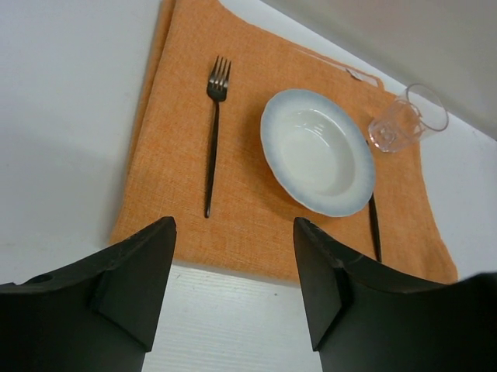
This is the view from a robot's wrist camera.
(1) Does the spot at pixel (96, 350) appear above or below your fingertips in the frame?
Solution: below
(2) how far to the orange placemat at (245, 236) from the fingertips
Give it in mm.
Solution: approximately 173 mm
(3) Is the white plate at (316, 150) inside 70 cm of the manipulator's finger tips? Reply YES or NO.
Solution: YES
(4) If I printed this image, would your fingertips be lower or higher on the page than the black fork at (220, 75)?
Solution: lower
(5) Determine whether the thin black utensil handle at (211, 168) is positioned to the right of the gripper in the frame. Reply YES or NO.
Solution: NO
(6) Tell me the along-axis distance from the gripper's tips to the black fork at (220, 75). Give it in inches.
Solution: approximately 11.0 in
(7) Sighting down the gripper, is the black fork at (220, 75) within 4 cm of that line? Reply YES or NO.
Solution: NO
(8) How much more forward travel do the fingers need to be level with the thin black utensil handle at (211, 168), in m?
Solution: approximately 0.148 m
